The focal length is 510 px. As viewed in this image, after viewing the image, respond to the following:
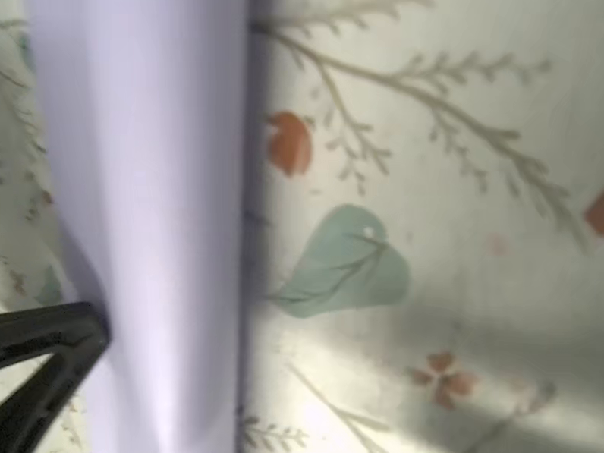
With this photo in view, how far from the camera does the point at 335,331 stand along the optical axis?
0.350 feet

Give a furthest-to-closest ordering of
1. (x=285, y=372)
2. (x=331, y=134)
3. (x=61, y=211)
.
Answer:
(x=61, y=211) → (x=285, y=372) → (x=331, y=134)

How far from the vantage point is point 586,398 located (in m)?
0.08

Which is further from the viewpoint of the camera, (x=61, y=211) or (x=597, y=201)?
(x=61, y=211)

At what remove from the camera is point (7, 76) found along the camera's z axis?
0.16 m

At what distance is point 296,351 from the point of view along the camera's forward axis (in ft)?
0.38

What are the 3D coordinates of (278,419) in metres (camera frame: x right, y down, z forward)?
(-0.007, 0.045, 0.123)

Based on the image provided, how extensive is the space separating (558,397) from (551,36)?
1.90 inches

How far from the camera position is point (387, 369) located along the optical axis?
10.2 centimetres

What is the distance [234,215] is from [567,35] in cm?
6.1

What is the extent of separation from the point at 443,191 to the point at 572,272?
0.02 m

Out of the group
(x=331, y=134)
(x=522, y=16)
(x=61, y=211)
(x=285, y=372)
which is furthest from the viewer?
(x=61, y=211)

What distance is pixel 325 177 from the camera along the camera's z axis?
9.9cm

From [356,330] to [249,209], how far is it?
0.107 ft

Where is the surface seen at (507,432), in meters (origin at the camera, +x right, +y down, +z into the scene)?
(0.034, 0.033, 0.090)

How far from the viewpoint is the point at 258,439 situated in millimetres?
130

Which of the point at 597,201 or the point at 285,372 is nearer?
the point at 597,201

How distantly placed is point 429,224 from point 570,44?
29 millimetres

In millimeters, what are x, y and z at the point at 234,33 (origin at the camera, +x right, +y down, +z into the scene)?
(-13, -32, 96)

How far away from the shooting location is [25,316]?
135 mm

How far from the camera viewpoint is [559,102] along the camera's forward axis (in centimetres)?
7.6

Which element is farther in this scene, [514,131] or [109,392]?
[109,392]
